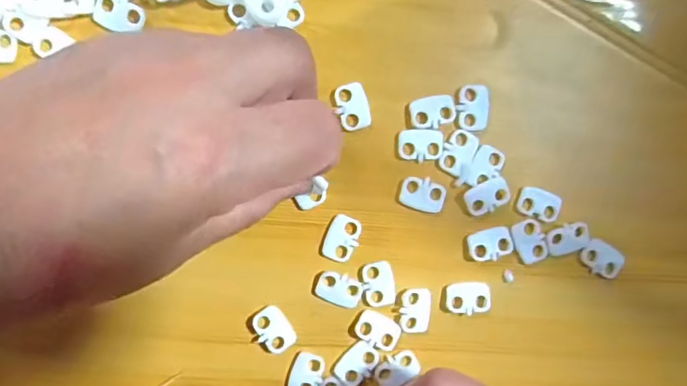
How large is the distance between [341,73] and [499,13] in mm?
69

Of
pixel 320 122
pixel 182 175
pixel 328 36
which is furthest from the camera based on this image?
pixel 328 36

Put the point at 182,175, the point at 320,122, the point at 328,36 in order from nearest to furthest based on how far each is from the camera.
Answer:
the point at 182,175 < the point at 320,122 < the point at 328,36

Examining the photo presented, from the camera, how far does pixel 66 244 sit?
0.375ft

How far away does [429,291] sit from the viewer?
207 millimetres

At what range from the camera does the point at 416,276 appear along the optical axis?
0.206m

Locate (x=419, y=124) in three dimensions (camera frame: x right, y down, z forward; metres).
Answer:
(0.031, -0.028, 0.201)

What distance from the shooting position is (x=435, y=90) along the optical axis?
20.4 centimetres

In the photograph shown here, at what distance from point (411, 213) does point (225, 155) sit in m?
0.100

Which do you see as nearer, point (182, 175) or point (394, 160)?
point (182, 175)

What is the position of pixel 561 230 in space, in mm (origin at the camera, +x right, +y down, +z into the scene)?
(92, 16, 209)

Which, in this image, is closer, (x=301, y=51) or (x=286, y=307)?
(x=301, y=51)

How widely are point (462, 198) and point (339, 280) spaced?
6.1cm

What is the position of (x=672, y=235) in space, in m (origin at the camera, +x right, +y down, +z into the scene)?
(0.178, 0.023, 0.269)

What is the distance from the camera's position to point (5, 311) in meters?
0.118

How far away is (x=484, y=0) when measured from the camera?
20.1 cm

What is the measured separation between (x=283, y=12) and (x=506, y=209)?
120 millimetres

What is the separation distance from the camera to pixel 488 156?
8.08 inches

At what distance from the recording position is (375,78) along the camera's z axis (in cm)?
20.1

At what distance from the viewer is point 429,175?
0.204 meters

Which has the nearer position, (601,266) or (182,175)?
(182,175)

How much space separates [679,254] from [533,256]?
0.379 feet

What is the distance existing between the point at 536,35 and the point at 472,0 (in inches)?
1.22
